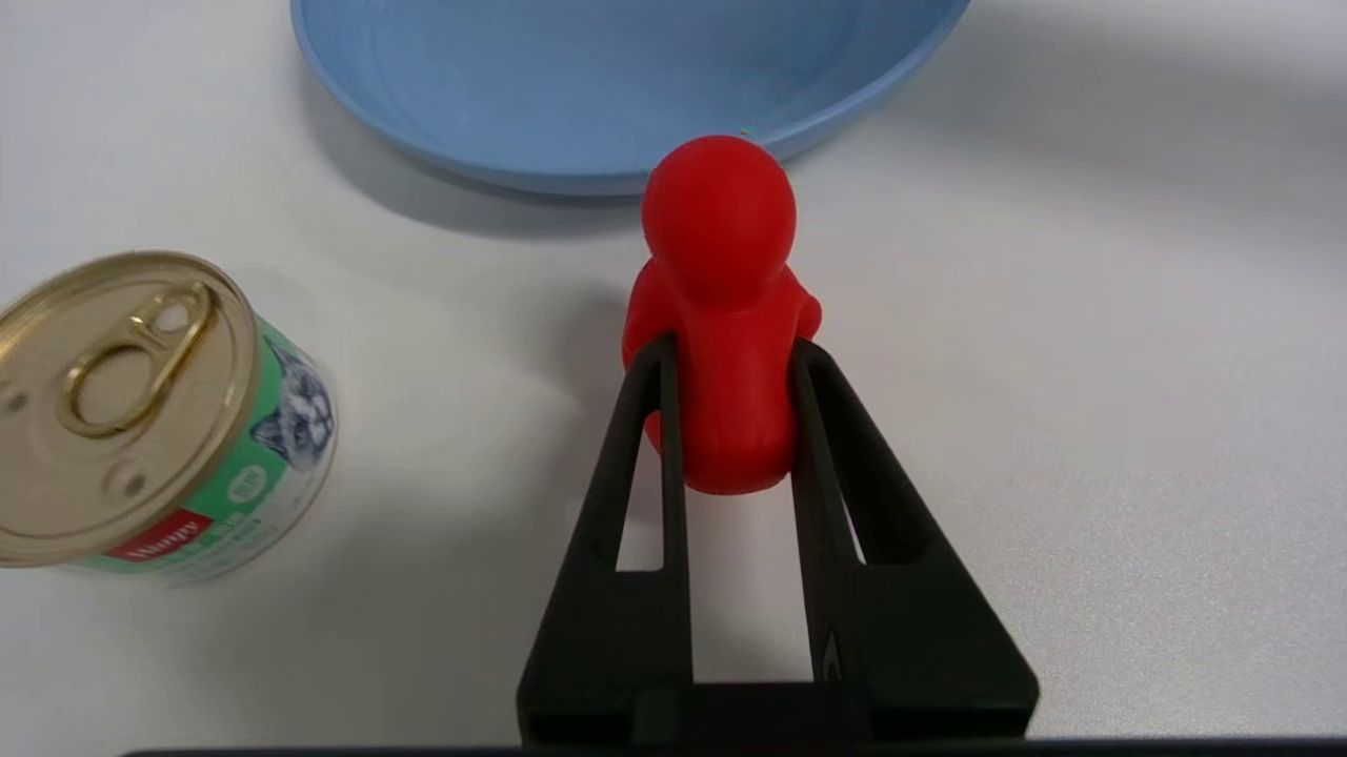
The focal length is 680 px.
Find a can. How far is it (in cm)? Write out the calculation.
Location: (171, 413)
Edge pixels: (168, 252), (168, 581)
Span in pixels = 581 - 252 = 329 px
Real span ≈ 6.8 cm
Depth = focal length · real span / span in pixels = 680 · 6.8 / 329 = 14.1 cm
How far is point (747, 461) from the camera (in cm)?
10.6
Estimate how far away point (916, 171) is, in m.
0.177
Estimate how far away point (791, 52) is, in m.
0.198
